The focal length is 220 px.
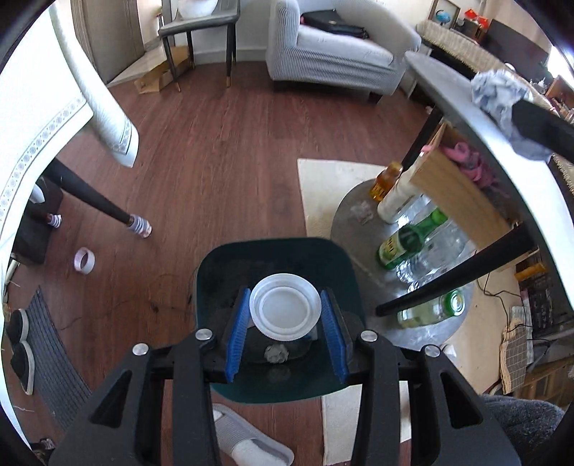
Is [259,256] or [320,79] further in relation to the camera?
[320,79]

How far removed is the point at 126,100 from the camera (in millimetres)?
939

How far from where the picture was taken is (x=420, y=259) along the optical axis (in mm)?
390

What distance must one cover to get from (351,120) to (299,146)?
0.37 m

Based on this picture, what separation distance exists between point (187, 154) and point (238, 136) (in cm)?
21.4

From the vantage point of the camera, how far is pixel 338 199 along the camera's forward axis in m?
0.71

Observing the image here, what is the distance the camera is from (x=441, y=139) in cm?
25.8

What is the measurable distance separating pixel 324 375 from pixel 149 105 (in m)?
1.40

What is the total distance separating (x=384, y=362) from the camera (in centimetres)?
5.9

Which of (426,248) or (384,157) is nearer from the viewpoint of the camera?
(426,248)

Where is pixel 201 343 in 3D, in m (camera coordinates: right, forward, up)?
(-0.031, 0.070, -0.039)

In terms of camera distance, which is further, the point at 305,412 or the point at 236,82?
the point at 236,82

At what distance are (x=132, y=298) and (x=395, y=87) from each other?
1.47 meters

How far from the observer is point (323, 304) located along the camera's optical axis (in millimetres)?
111

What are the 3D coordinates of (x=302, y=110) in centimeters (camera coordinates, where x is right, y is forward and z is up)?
(8.4, 92.4, 60.7)

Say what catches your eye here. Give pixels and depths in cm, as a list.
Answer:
- lid (285, 311): 12.5 cm
- bin (215, 272): 34.0 cm

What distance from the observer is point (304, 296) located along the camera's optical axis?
5.15 inches

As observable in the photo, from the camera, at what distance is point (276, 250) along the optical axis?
349 mm
